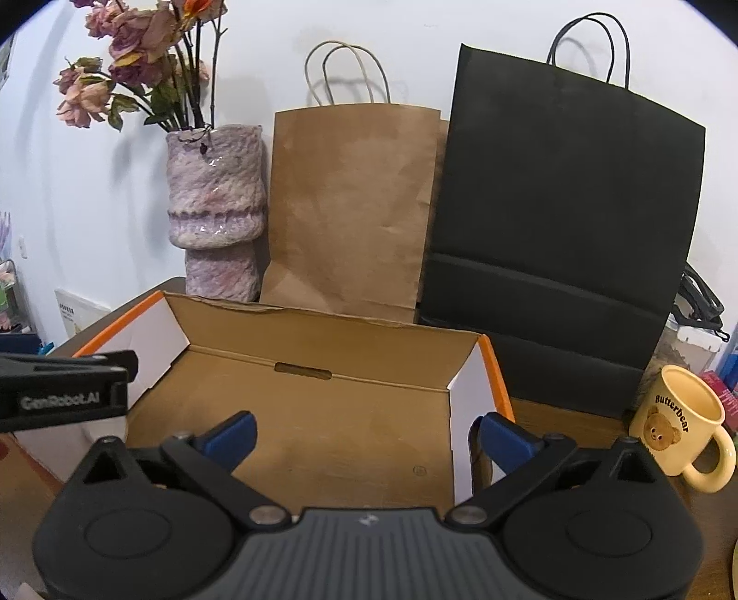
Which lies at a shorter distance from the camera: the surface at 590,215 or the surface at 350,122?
It looks like the surface at 590,215 is nearer.
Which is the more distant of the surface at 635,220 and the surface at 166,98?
The surface at 166,98 is more distant.
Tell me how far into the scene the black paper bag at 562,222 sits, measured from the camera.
The depth is 25.0 centimetres.
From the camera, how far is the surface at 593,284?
Estimated at 26.1 centimetres.
